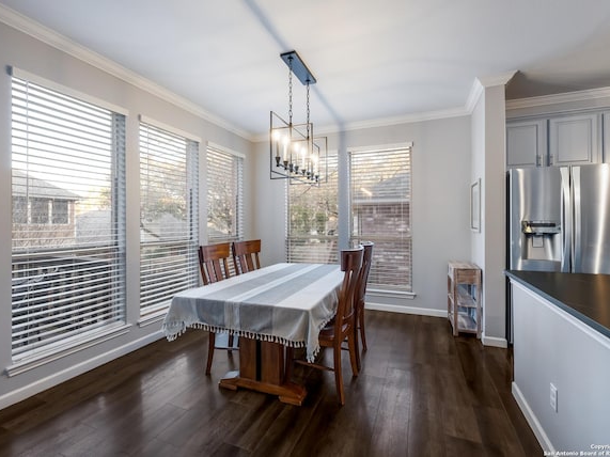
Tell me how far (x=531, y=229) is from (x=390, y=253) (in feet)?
5.43

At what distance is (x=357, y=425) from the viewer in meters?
1.89

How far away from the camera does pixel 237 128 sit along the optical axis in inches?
179

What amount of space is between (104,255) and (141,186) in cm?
76

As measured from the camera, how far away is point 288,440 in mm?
1746

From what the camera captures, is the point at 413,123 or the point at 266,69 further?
the point at 413,123

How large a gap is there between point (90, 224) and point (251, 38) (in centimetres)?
204

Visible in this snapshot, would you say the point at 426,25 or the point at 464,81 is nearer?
the point at 426,25

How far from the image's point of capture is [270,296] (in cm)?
212

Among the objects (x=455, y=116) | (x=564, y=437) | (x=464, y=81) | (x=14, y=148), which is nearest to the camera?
(x=564, y=437)

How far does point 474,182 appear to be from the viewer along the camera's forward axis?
12.0ft

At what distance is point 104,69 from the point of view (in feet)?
8.72

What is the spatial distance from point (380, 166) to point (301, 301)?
290cm

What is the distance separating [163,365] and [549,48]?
165 inches

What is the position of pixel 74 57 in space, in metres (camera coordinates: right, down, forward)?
(-1.87, -1.38, 2.43)

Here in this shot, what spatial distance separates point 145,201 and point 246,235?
6.26 feet

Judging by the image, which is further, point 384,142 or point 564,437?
point 384,142

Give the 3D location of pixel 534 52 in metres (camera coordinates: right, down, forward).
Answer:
(1.93, -1.48, 2.68)

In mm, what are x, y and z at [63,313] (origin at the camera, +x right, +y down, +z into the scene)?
(-1905, 669, 2365)

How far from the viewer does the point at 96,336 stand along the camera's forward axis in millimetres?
2576

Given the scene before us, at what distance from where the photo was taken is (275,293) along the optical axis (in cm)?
221

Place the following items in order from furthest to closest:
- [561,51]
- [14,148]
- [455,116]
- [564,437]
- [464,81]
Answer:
[455,116]
[464,81]
[561,51]
[14,148]
[564,437]

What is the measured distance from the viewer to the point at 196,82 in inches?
123
